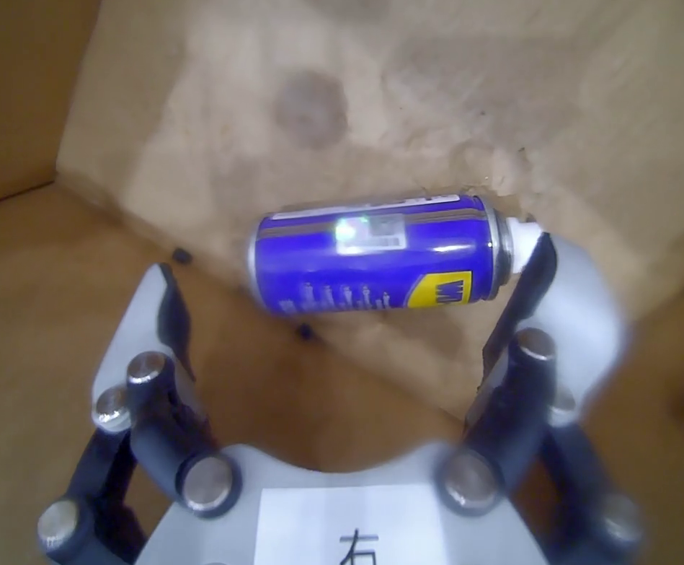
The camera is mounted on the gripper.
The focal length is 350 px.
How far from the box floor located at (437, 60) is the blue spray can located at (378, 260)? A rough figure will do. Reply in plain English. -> My estimate is 80 mm.
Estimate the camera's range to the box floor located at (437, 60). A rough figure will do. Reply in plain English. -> 124 mm.
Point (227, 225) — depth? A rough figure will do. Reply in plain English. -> Estimated at 174 mm.
